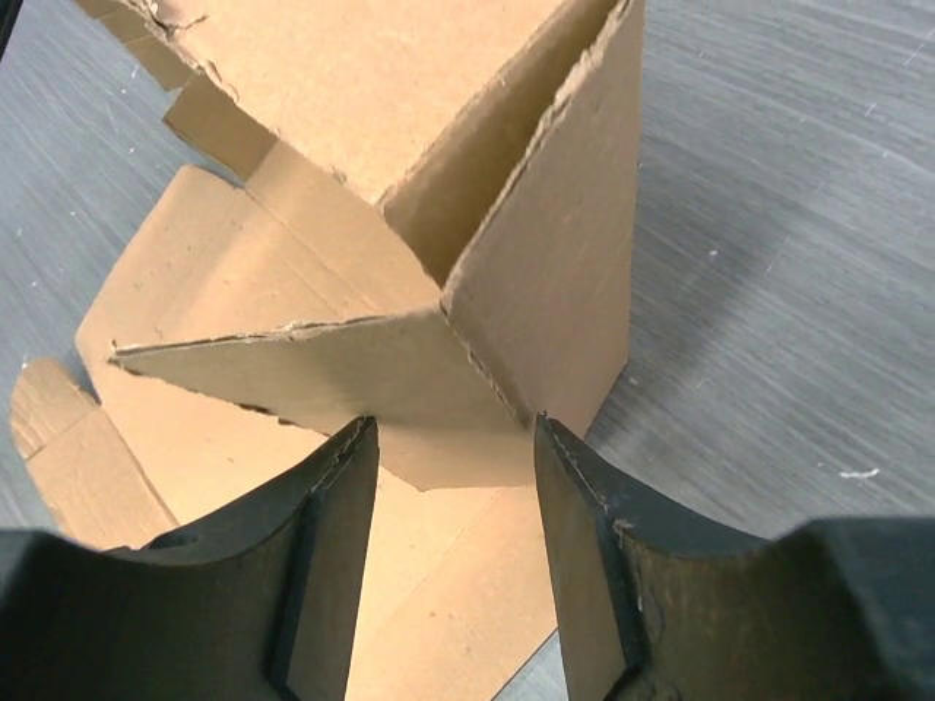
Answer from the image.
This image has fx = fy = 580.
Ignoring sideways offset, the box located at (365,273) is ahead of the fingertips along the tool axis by 15 cm.
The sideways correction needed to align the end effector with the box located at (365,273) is 5 cm left.
